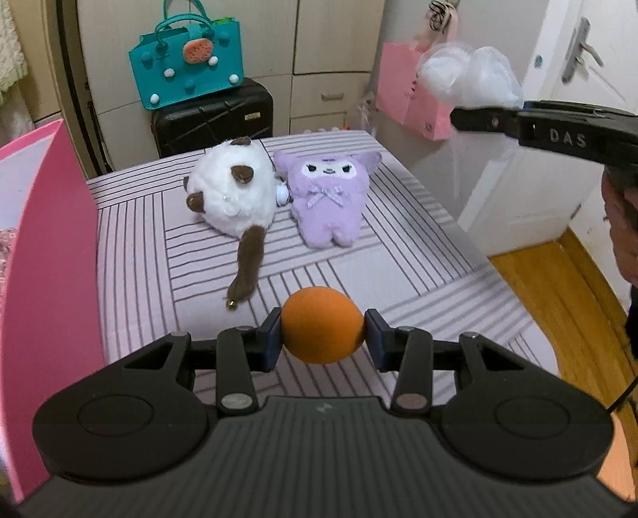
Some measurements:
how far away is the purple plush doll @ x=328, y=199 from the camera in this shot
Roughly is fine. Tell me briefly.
I'd say 10 inches.

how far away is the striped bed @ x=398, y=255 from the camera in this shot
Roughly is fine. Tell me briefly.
I'd say 10 inches.

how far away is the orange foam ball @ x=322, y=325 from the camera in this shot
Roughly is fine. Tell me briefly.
I'd say 5 inches.

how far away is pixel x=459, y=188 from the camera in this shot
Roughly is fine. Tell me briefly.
I'd say 33 inches.

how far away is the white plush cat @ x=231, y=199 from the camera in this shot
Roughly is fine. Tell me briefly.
I'd say 8 inches.

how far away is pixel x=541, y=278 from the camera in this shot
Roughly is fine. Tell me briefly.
I'd say 45 inches.

